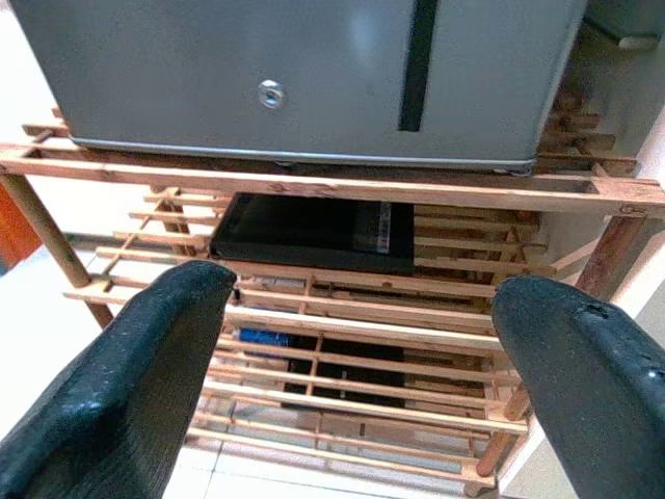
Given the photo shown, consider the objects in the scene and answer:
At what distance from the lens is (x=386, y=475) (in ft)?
2.524

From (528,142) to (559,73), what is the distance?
50 mm

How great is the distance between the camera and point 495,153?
1.034 ft

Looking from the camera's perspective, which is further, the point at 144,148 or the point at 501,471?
the point at 501,471

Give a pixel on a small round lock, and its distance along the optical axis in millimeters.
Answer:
(270, 94), 318 millimeters

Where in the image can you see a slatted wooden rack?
[333,323]

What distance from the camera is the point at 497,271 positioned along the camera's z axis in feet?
1.694

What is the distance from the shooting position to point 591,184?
1.072 ft

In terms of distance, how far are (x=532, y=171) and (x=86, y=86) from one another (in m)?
0.369

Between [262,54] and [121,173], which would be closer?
[262,54]

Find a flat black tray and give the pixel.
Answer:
(311, 230)

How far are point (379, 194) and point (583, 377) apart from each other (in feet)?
0.906

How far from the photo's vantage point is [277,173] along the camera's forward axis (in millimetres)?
358

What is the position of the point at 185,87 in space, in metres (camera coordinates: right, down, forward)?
(-0.116, -0.123, 0.329)

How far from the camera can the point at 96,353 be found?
0.062 meters

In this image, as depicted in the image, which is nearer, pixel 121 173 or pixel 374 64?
pixel 374 64

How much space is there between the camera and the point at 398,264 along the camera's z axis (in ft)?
1.595

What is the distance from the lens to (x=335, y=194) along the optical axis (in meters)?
0.349

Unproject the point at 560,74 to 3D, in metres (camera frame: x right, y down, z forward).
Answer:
(0.150, -0.112, 0.275)

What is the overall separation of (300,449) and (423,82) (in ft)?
2.396
